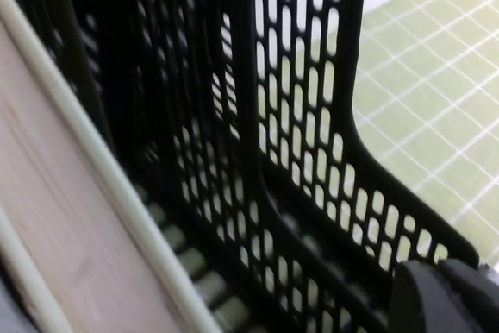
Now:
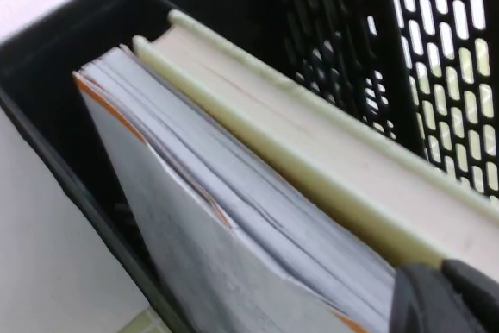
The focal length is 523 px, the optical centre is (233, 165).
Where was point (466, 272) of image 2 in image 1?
on the gripper
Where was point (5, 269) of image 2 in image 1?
out of view
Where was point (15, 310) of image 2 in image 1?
out of view
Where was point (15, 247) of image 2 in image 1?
out of view
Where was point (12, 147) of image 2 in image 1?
out of view
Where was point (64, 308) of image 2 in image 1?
out of view
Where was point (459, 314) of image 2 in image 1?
on the gripper
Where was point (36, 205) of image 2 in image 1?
out of view
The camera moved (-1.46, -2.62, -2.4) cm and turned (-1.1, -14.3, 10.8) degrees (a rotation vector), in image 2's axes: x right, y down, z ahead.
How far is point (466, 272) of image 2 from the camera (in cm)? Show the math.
In image 1: it moves with the camera, so can't triangulate
Depth by eye ~ 10.7 cm
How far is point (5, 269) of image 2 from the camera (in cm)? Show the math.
In image 1: out of view, so can't triangulate
Depth by eye ~ 34.8 cm
